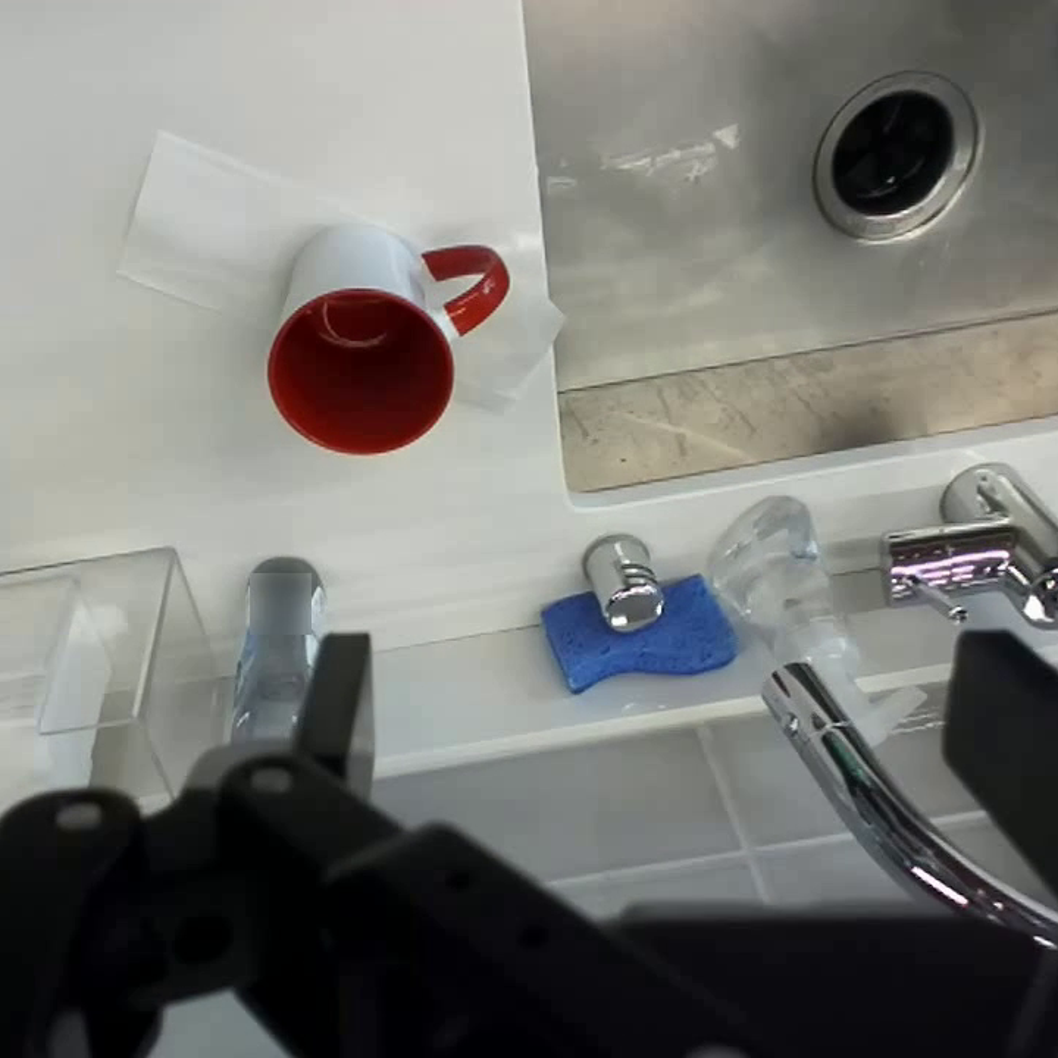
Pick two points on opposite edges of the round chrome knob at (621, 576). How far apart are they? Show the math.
Physical size: about 6.7 cm
Edge pixels: (607, 535), (639, 629)
Apparent size = sqrt((639 - 607)^2 + (629 - 535)^2) = 99 px
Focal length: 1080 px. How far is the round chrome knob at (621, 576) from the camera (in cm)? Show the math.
Distance = focal length * physical size / apparent size = 1080 * 6.7 / 99 = 73.1 cm
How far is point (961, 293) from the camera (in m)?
0.860
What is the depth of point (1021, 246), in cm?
84.5
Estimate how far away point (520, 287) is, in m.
0.609
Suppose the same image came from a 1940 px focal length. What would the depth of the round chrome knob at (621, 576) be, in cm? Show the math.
Distance = focal length * physical size / apparent size = 1940 * 6.7 / 99 = 131.3 cm
